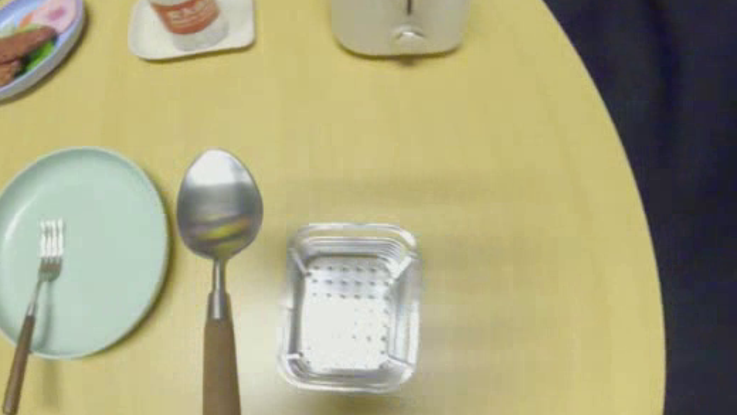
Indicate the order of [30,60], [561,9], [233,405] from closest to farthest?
1. [233,405]
2. [30,60]
3. [561,9]

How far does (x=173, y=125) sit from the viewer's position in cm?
38.3

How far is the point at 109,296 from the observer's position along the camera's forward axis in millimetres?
312

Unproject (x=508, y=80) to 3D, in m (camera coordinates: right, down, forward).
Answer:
(0.144, -0.140, 0.417)

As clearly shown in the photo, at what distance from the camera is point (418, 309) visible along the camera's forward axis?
1.064ft

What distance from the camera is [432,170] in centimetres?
37.3

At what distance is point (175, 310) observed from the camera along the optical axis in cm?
31.4

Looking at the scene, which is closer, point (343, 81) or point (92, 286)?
point (92, 286)

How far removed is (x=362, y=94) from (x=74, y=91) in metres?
0.305

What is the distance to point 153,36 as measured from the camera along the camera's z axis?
425 mm

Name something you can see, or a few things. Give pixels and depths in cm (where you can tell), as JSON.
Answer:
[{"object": "wire cutlery holder", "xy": [350, 305]}, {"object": "spoon", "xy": [220, 203]}, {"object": "pale wooden counter", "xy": [445, 142], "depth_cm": 38.5}, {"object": "fork", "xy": [34, 312], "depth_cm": 28.2}, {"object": "light green plate", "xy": [104, 203], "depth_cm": 34.3}]

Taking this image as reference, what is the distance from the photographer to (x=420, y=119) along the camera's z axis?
1.289 feet

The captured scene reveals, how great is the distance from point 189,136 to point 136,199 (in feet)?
0.267

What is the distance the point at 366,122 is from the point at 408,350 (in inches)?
8.46

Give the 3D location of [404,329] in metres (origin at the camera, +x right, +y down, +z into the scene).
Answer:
(0.029, 0.098, 0.318)

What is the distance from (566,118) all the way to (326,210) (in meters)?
0.255

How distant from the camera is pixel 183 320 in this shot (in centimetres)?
31.1

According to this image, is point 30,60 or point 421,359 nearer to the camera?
point 421,359
